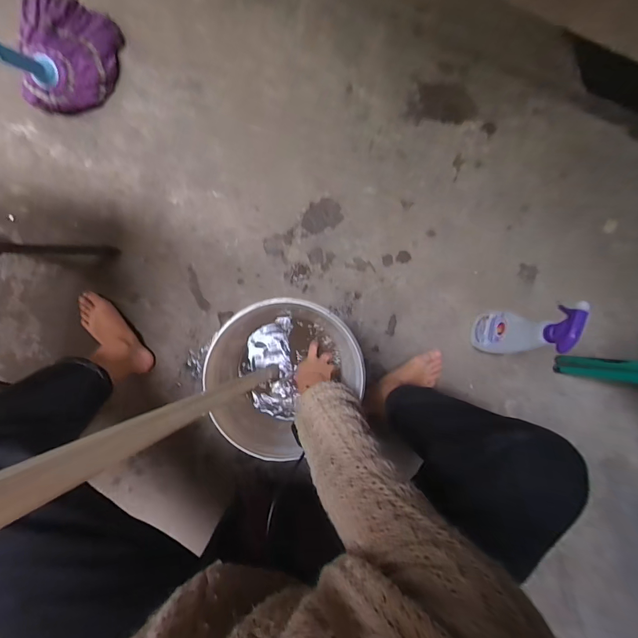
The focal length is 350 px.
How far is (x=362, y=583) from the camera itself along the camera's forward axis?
0.811ft

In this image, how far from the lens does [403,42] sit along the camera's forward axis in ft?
2.740

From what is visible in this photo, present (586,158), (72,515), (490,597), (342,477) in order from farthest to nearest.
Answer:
(586,158) → (72,515) → (342,477) → (490,597)

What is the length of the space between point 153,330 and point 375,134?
0.702 m

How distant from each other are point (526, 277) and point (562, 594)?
75.7 cm

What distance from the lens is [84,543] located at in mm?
437

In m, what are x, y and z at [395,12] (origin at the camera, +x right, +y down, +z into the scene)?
(0.181, -0.723, 0.822)

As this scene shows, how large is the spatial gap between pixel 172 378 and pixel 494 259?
0.786 m

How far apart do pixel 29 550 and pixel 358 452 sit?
0.385m

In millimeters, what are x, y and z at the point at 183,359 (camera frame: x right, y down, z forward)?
(-313, 93, 807)

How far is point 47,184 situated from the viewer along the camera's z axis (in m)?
0.816

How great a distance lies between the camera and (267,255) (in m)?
0.828

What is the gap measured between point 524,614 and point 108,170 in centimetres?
102.1

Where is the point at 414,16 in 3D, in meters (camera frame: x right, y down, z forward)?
(0.225, -0.715, 0.824)

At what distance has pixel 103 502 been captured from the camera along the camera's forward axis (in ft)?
1.512

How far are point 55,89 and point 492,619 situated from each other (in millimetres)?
1115

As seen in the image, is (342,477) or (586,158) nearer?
(342,477)

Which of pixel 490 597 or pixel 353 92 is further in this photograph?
pixel 353 92

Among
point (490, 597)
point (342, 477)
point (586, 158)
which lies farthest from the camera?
point (586, 158)

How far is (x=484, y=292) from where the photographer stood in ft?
2.519

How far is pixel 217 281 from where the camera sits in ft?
2.691

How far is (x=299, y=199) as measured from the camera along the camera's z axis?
0.835m
